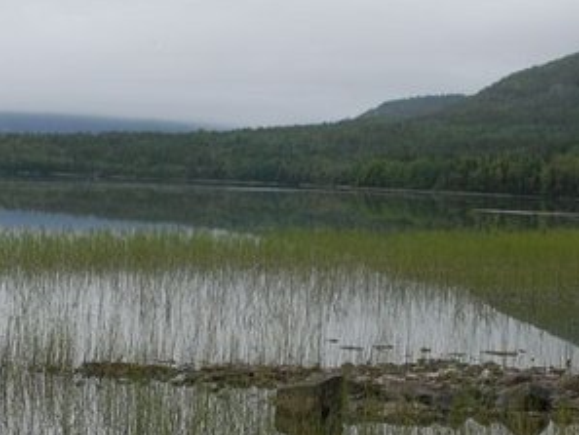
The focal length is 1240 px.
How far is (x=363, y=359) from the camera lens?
16.4 meters

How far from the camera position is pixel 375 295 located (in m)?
23.2

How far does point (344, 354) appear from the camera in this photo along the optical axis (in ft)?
55.9

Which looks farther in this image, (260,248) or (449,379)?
(260,248)

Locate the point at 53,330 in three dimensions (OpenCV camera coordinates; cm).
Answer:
(-297, 142, 1541)

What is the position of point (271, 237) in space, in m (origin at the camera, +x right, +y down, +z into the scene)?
(-0.46, 0.51, 31.83)

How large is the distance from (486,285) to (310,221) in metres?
23.2

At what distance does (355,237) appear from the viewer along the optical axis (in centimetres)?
3483

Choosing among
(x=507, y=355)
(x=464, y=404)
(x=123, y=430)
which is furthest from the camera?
(x=507, y=355)

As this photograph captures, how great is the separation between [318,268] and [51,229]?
11148 mm

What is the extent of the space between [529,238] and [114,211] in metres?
22.6

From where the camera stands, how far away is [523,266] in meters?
28.8

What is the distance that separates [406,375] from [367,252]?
1576 cm

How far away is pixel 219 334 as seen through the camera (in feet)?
59.1

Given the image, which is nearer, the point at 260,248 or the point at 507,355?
the point at 507,355

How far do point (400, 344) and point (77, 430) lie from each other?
8.42 metres

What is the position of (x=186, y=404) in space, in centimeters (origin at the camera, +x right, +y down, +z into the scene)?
(-103, 187, 1223)

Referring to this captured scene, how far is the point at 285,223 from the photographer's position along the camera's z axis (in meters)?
46.1

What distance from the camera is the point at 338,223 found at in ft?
151

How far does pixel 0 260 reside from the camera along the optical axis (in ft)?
82.8

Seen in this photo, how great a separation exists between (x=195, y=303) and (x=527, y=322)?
5.62m

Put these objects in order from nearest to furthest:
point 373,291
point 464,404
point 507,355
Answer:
point 464,404 < point 507,355 < point 373,291

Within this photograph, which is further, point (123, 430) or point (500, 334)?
point (500, 334)
